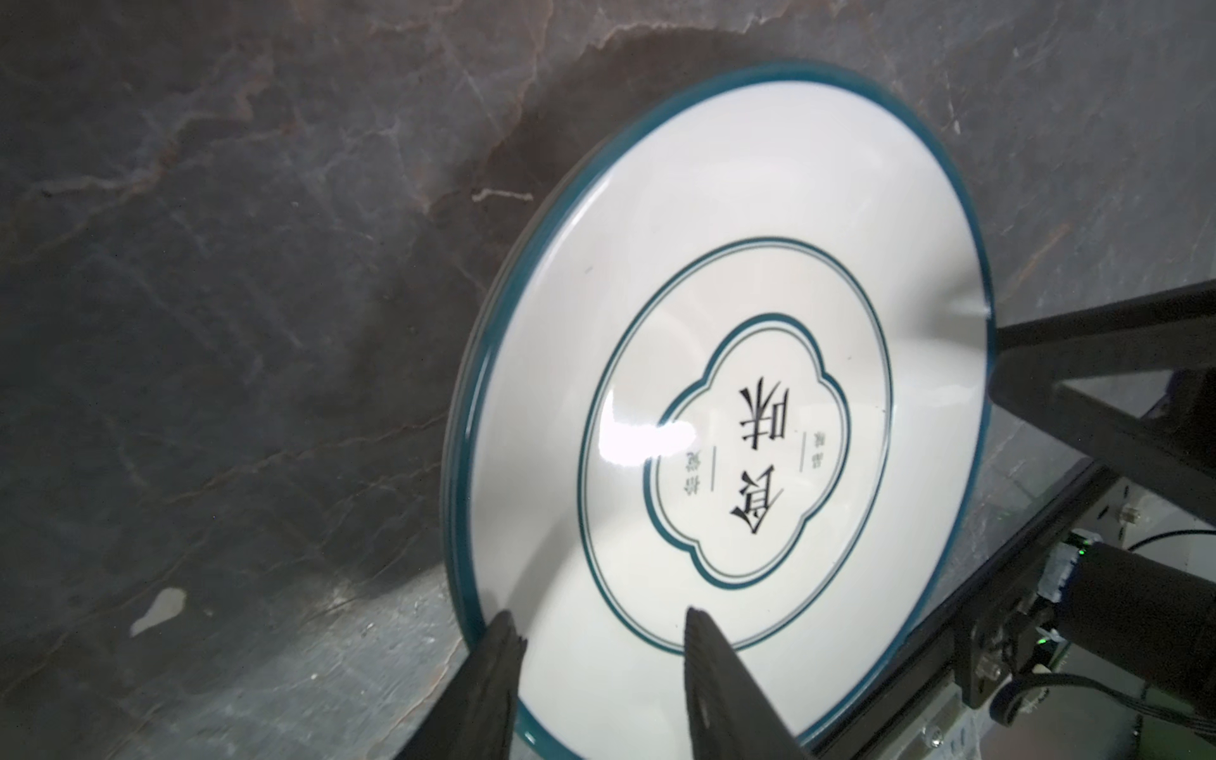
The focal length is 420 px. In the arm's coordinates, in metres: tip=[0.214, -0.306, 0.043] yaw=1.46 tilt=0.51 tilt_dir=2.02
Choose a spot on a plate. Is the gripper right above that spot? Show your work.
Plate: at (719, 410)
Where the gripper would land: (568, 583)
Error right in the image ≈ 0.051 m
Error up in the image ≈ 0.036 m
Image right, in the arm's axes = (cos(yaw), sin(yaw)) = (cos(1.46), sin(1.46)) = (0.111, 0.994)
Image up, in the arm's axes = (-sin(yaw), cos(yaw)) = (-0.994, 0.111)
Move = error right × image right + error up × image up = 0.051 × (0.111, 0.994) + 0.036 × (-0.994, 0.111) = (-0.030, 0.055) m
Target = tip + move = (0.214, -0.306) + (-0.030, 0.055) = (0.184, -0.251) m
Length of the move = √((-0.030)² + 0.055²) = 0.063 m
Lined up (within 0.02 m)? 0.063 ≥ 0.02, so no
